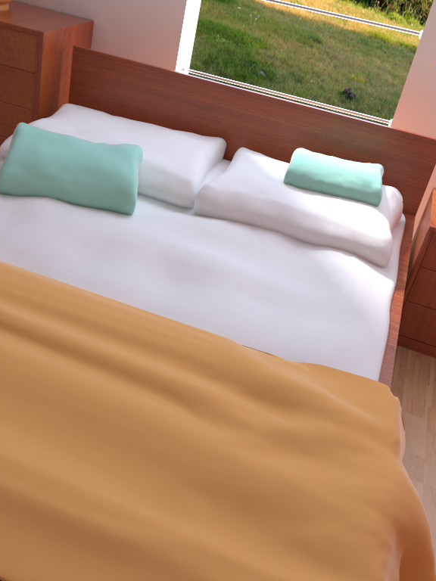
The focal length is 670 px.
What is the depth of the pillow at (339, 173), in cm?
224.6
